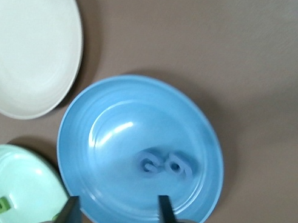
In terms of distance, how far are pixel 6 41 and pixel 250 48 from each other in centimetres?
30.6

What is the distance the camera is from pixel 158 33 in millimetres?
253

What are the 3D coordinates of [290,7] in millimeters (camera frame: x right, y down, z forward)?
(124, -91, 215)

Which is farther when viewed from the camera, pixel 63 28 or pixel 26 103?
pixel 26 103

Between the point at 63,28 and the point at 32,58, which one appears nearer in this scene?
the point at 63,28

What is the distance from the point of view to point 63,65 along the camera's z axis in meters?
0.29

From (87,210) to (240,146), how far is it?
0.21m

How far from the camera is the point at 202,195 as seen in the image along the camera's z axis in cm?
25.3

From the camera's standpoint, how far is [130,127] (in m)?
0.28

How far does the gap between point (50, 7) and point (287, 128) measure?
295 mm

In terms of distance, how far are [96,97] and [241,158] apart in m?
0.17

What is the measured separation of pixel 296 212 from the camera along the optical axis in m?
0.24

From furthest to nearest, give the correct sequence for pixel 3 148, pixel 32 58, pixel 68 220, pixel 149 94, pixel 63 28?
1. pixel 3 148
2. pixel 32 58
3. pixel 63 28
4. pixel 149 94
5. pixel 68 220

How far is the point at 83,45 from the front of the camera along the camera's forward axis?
0.28m

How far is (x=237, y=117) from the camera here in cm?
24.4

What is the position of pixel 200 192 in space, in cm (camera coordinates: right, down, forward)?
(5.6, 8.9, 25.5)

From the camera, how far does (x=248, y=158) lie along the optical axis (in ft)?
0.81
